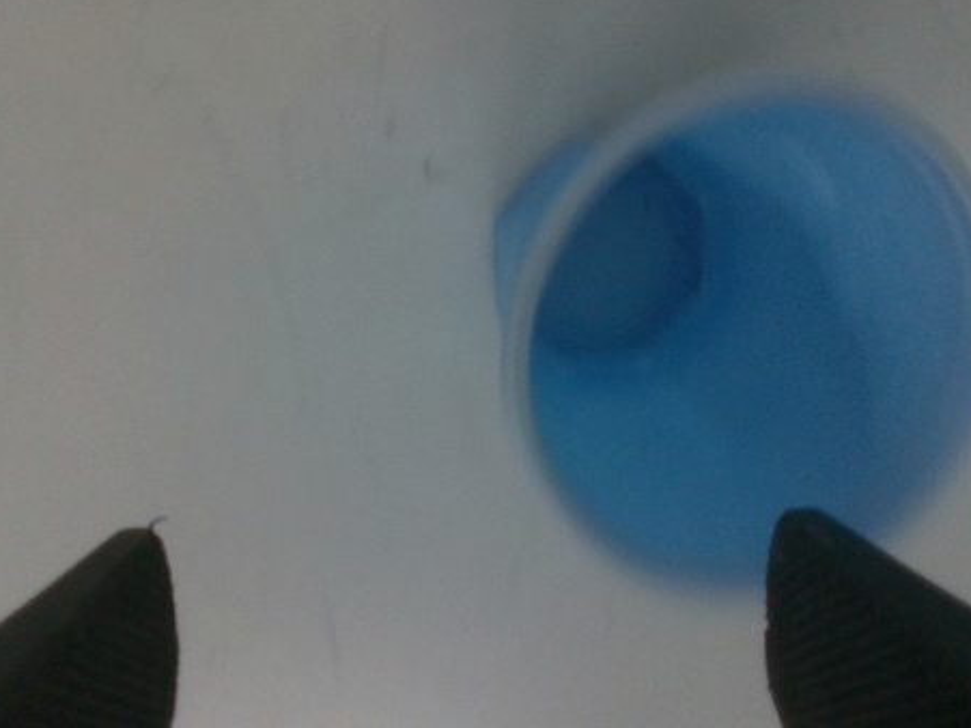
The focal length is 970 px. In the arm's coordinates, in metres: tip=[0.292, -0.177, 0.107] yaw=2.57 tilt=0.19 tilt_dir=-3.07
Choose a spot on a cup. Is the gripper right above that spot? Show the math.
Cup: at (746, 330)
Where the gripper would land: (398, 367)
Gap right in the picture ≈ 0.072 m
Gap up in the picture ≈ 0.005 m
Picture right, in the arm's axes = (cos(yaw), sin(yaw)) = (cos(2.57), sin(2.57)) = (-0.841, 0.541)
Picture up, in the arm's axes = (-sin(yaw), cos(yaw)) = (-0.541, -0.841)
Move = gap right × picture right + gap up × picture up = 0.072 × (-0.841, 0.541) + 0.005 × (-0.541, -0.841) = (-0.063, 0.035) m
New position = tip + move = (0.292, -0.177) + (-0.063, 0.035) = (0.229, -0.142) m
Distance to move = √((-0.063)² + 0.035²) = 0.072 m
Lined up (within 0.02 m)? 0.072 ≥ 0.02, so no
